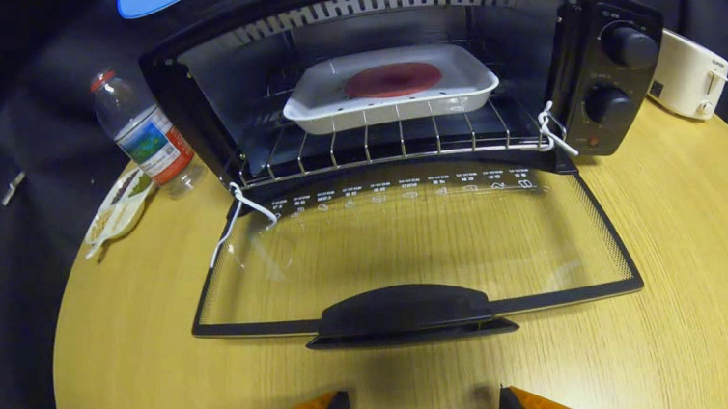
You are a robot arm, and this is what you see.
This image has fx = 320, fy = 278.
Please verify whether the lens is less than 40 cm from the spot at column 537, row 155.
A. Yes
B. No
A.
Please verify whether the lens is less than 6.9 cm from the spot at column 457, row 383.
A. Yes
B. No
B.
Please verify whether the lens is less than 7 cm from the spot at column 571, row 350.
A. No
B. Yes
A.
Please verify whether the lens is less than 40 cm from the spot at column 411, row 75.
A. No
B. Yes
B.
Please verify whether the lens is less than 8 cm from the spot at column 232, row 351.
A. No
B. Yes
A.
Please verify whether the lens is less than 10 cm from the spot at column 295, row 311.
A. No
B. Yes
A.
